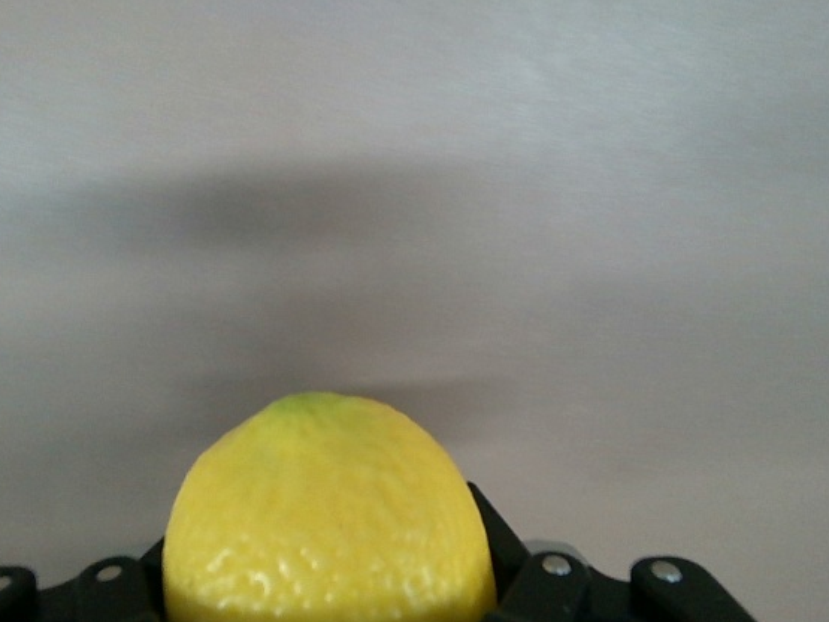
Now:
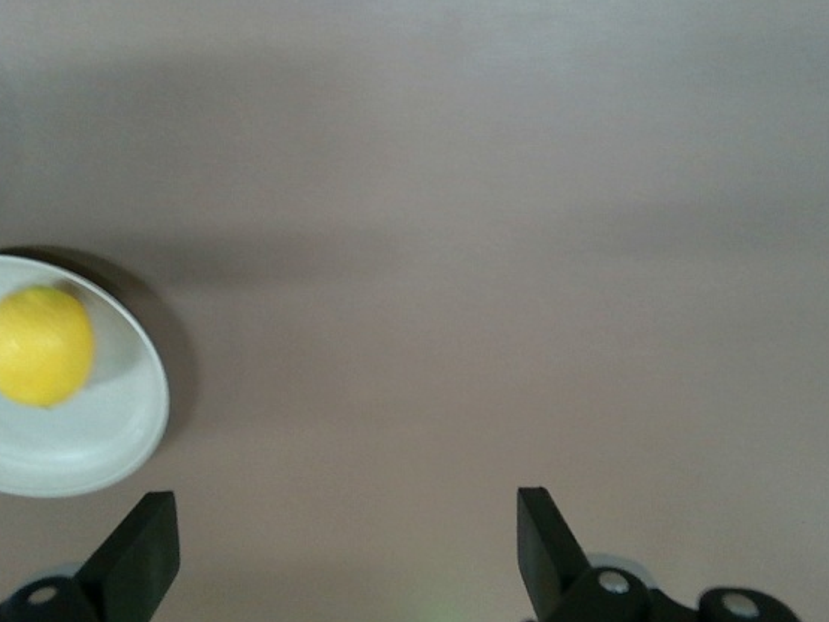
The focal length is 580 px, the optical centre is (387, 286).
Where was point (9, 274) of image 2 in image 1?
out of view
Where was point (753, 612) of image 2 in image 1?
on the gripper
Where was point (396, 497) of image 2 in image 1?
out of view
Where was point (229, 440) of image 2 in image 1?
out of view
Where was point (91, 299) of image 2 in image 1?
out of view
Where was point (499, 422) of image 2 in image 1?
out of view
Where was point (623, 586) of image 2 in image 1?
on the gripper
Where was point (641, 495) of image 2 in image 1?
out of view
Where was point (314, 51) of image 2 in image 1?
[24, 209]
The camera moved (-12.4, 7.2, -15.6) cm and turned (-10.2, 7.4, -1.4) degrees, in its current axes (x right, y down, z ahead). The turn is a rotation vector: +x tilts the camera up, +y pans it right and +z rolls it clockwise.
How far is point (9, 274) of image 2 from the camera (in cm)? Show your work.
In image 1: out of view, so can't triangulate
Estimated depth ~ 38.8 cm
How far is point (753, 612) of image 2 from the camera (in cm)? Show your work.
In image 1: it moves with the camera, so can't triangulate
Estimated depth ~ 9.3 cm
